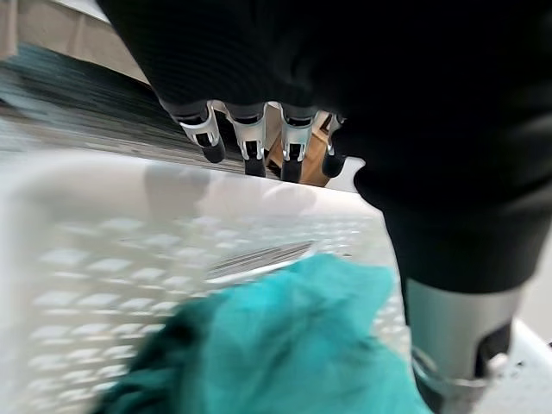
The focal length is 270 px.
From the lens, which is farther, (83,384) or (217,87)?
(83,384)

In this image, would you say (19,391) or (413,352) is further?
(19,391)

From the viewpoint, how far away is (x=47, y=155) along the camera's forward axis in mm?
82

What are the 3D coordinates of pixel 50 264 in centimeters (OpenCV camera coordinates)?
(-7.7, 1.3, 8.9)

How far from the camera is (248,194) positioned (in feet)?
0.297

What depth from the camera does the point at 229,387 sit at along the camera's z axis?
10.6 cm

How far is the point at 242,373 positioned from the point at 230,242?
0.192 ft

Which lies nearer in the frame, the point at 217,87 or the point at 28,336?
the point at 217,87

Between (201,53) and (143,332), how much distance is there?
4.30 inches

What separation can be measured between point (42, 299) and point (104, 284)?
0.70 inches

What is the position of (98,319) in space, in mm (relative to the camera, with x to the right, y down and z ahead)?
(-70, 36, 102)

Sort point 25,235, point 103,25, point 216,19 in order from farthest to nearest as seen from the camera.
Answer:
point 103,25 > point 25,235 > point 216,19

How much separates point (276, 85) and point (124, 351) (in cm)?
11.7

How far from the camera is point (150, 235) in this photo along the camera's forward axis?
10.4cm

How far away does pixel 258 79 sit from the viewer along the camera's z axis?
2.39 inches

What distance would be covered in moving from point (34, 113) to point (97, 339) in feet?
3.956

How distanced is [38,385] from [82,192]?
2.78 inches

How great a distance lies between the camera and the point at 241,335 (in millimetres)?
118

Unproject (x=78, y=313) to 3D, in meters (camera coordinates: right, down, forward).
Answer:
(-0.074, 0.033, 0.097)

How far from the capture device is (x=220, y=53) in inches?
2.17

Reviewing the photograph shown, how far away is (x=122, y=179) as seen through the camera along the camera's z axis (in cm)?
9.1

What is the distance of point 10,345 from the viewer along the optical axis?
84 millimetres

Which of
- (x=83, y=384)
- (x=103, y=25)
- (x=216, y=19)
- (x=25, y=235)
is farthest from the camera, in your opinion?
(x=103, y=25)
